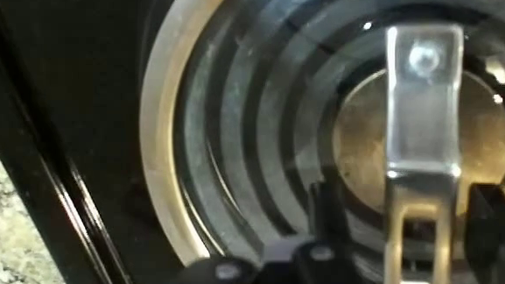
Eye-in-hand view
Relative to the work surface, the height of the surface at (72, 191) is 5.7 cm.
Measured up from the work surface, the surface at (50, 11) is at 5.5 cm.
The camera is 24.8 cm above the work surface.
